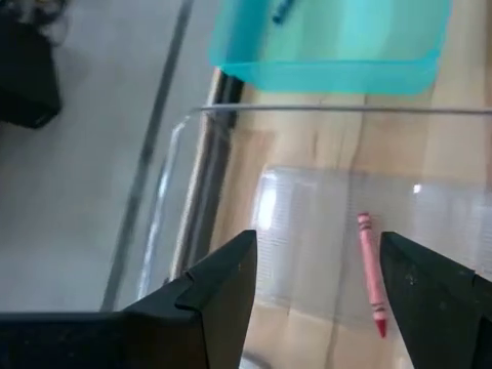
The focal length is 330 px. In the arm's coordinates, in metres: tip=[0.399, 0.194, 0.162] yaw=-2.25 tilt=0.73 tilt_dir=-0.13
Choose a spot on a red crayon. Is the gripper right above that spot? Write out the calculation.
Red crayon: at (370, 257)
Spot straight below the gripper: (396, 261)
Error right in the picture ≈ -0.020 m
Error up in the picture ≈ 0.004 m
Picture right, in the arm's axes = (cos(yaw), sin(yaw)) = (cos(-2.25), sin(-2.25)) = (-0.628, -0.778)
Picture up, in the arm's axes = (-sin(yaw), cos(yaw)) = (0.778, -0.628)
Move = error right × picture right + error up × picture up = -0.020 × (-0.628, -0.778) + 0.004 × (0.778, -0.628) = (0.016, 0.013) m
Goal = tip + move = (0.399, 0.194) + (0.016, 0.013) = (0.415, 0.207) m
Distance to move = √(0.016² + 0.013²) = 0.021 m
Lined up (within 0.02 m)? 0.021 ≥ 0.02, so no
